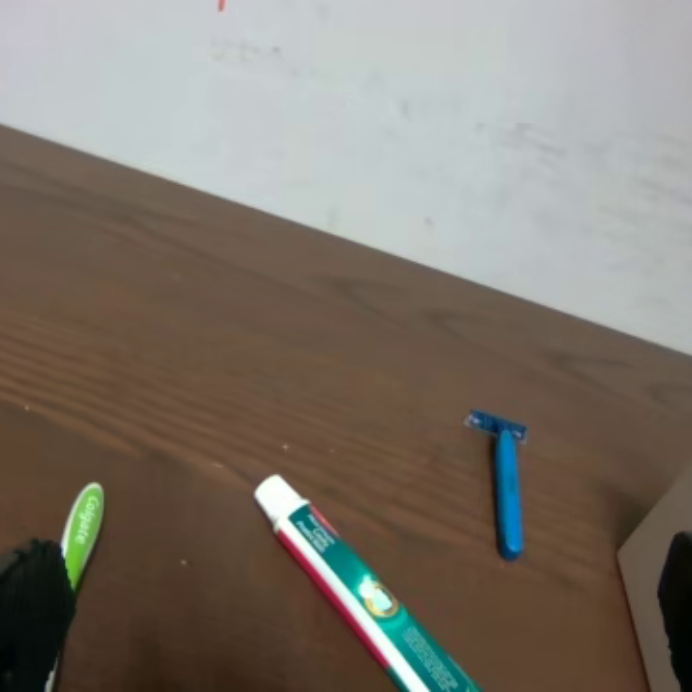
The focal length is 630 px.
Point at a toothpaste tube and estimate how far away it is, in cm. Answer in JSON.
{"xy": [404, 646], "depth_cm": 25.4}
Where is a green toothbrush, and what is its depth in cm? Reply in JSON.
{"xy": [83, 525], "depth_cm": 26.1}
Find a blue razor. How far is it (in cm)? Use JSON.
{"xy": [510, 431], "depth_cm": 40.2}
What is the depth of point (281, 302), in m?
0.480
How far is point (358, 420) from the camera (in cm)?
39.0
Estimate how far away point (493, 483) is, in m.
0.378
